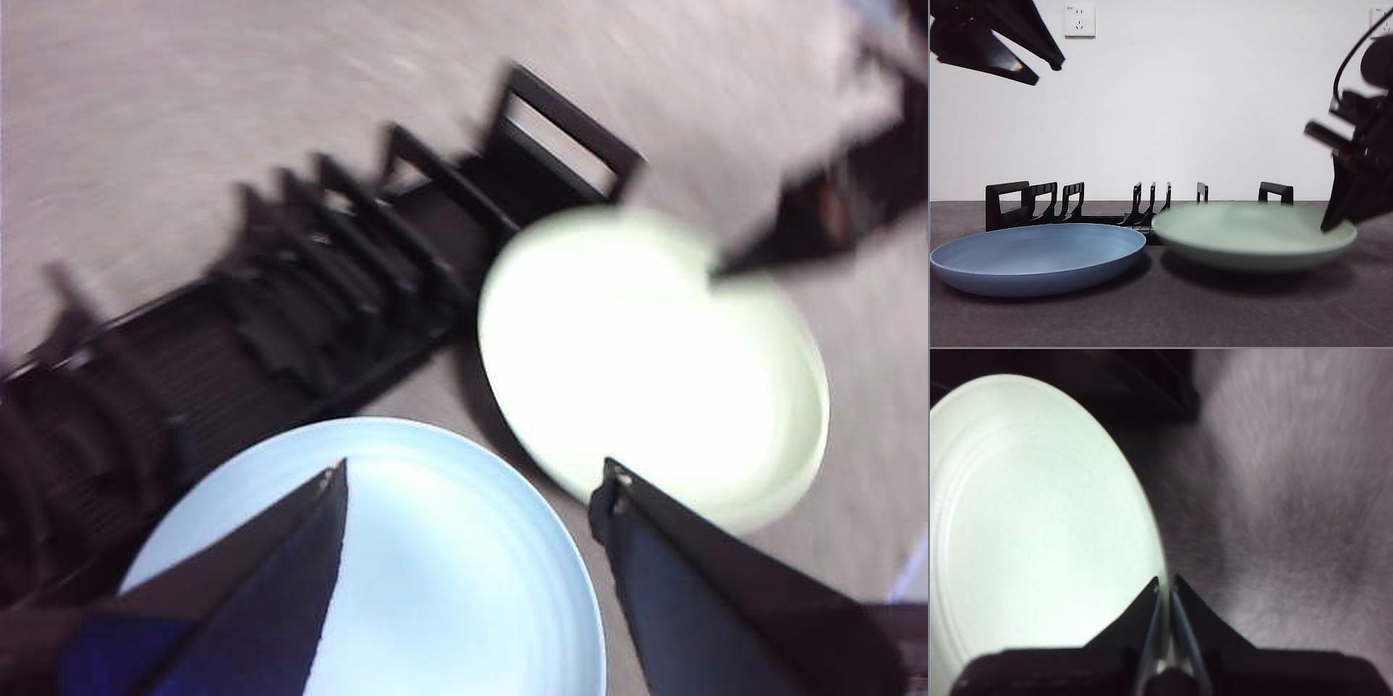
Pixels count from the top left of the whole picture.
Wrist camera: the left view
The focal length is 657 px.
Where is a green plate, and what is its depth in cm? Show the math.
Pixel: (654, 365)
Opposite edges: (478, 329), (829, 400)
Size in the image = √((829 − 478)² + (400 − 329)²) = 358 px
Physical size ≈ 21.0 cm
Depth = focal length × physical size ÷ size in the image = 657 × 21.0 ÷ 358 = 38.5 cm
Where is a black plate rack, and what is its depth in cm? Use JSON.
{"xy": [291, 333], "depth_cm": 36.1}
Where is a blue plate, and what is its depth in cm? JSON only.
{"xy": [420, 566], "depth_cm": 32.0}
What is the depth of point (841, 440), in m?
0.40
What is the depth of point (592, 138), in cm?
42.1
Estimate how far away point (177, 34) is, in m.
0.53
